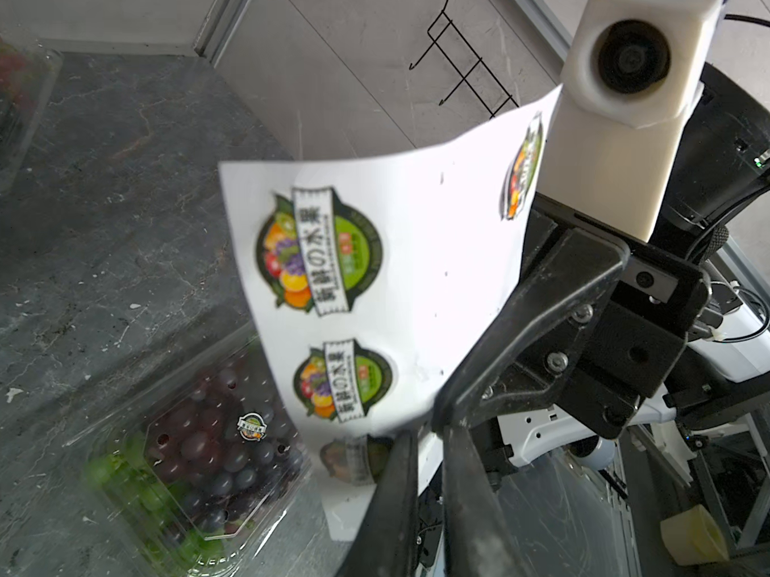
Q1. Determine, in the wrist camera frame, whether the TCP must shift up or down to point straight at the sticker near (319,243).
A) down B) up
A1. B

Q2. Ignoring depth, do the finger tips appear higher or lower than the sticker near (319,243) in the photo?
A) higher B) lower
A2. B

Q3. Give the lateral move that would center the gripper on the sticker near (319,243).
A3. Left: 1.7 cm

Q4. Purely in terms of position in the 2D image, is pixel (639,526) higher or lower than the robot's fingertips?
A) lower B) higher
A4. A

